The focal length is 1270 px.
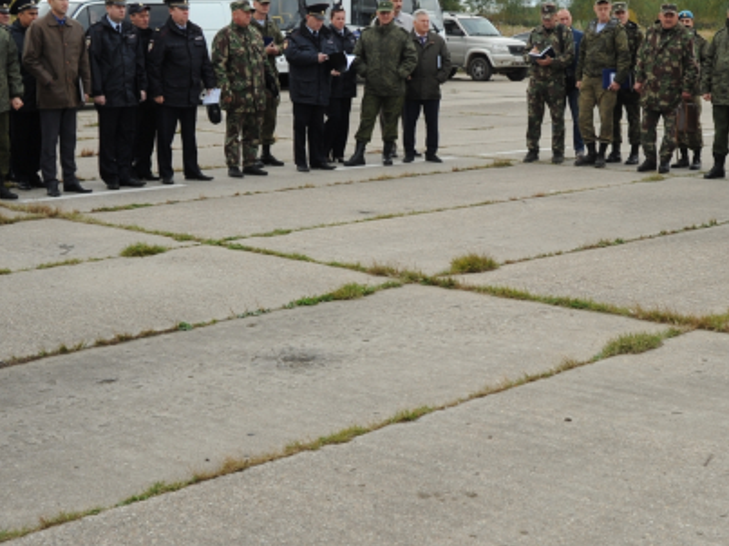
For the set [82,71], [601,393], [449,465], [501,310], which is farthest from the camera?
[82,71]

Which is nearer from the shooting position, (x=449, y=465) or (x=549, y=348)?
(x=449, y=465)

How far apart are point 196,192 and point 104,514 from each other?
30.3 feet

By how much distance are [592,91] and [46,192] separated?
6474 millimetres

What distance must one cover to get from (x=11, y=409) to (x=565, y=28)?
11.1m

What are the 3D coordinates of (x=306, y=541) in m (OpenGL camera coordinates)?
(-0.18, -0.87, -4.18)

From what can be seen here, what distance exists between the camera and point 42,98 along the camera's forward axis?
43.9 ft

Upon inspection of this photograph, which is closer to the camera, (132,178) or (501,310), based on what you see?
(501,310)

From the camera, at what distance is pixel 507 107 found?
2632 centimetres

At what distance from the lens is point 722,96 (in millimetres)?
13552

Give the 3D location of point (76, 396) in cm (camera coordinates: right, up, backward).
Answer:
(-130, -57, -603)

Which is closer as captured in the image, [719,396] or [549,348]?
[719,396]

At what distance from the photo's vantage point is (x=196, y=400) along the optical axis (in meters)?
5.87

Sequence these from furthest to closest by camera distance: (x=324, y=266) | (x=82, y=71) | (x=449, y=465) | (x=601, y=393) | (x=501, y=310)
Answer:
(x=82, y=71) > (x=324, y=266) > (x=501, y=310) > (x=601, y=393) > (x=449, y=465)

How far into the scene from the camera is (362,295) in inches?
317

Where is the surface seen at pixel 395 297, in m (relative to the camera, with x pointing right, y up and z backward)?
(0.20, -0.15, -7.96)

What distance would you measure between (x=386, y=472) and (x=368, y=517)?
0.44 metres

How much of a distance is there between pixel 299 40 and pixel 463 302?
321 inches

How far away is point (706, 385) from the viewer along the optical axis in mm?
5781

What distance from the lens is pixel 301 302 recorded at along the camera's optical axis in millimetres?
7836

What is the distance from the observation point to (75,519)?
14.7 feet

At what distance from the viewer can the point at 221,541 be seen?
421 cm

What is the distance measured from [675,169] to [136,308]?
903cm
